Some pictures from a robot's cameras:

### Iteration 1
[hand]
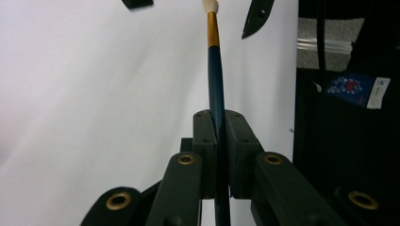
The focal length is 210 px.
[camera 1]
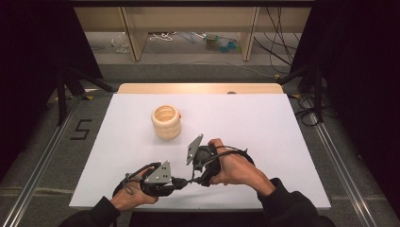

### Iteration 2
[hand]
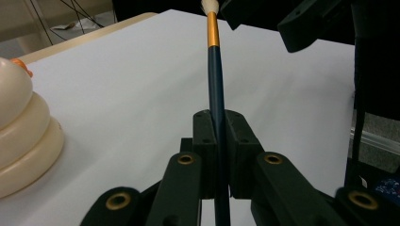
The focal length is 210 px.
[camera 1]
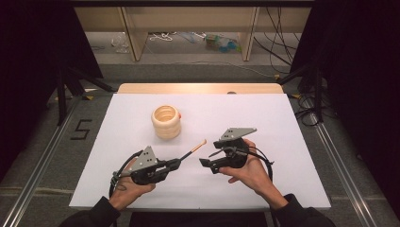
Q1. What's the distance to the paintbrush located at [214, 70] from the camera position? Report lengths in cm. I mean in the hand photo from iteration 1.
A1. 10.1 centimeters.

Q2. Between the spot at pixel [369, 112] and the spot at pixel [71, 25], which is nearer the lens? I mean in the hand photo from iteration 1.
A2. The spot at pixel [369, 112].

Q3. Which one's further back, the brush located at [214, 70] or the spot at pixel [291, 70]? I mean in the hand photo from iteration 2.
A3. The spot at pixel [291, 70].

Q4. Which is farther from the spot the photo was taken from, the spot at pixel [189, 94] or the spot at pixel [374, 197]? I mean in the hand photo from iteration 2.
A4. The spot at pixel [189, 94].

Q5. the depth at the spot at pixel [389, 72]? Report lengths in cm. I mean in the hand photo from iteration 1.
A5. 21.5 centimeters.

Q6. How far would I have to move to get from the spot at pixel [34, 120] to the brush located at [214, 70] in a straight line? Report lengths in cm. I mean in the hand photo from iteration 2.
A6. 17.7 centimeters.

